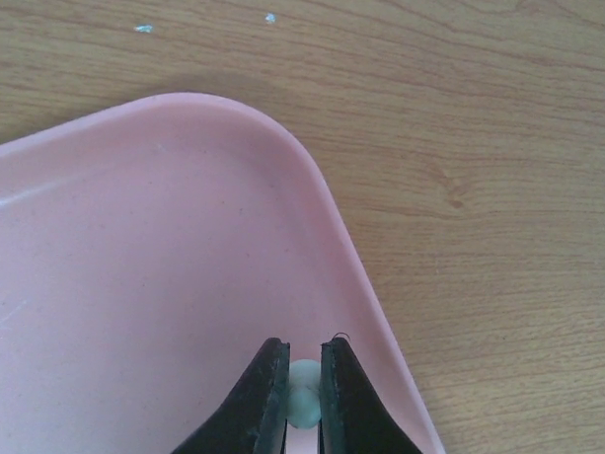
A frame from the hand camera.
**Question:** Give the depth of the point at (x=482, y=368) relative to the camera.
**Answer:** Roughly 12.2cm.

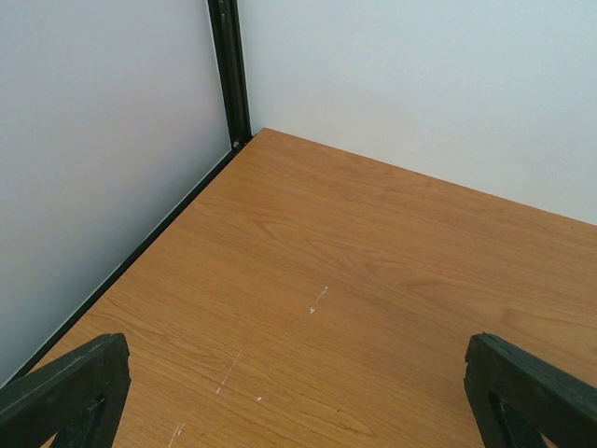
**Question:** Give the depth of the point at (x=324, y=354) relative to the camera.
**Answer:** Roughly 37.2cm.

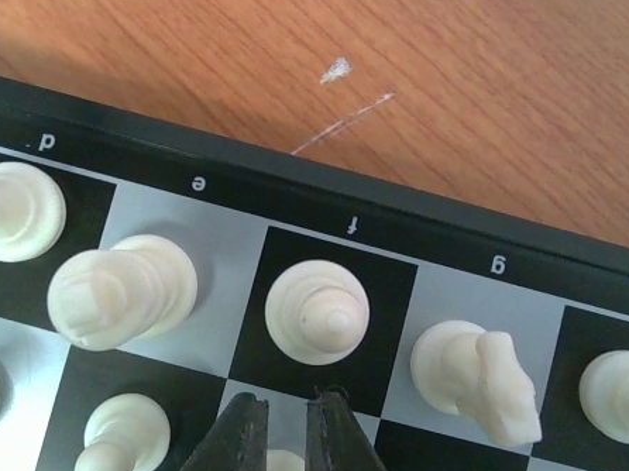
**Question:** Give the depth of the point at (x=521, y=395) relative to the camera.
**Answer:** Roughly 8.4cm.

